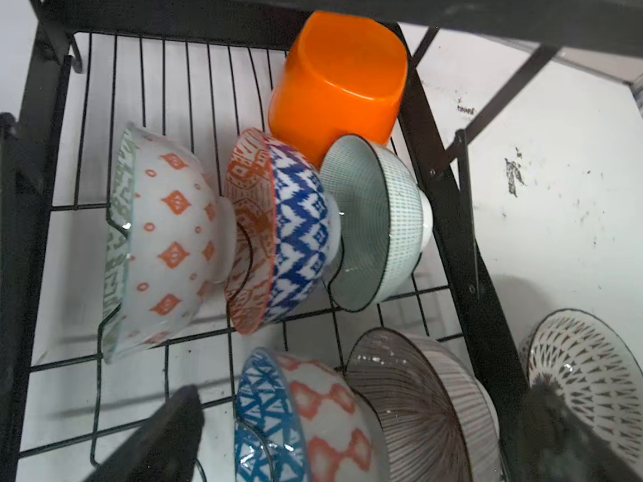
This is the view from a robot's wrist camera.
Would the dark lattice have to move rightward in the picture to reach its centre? no
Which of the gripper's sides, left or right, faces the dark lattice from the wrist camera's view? right
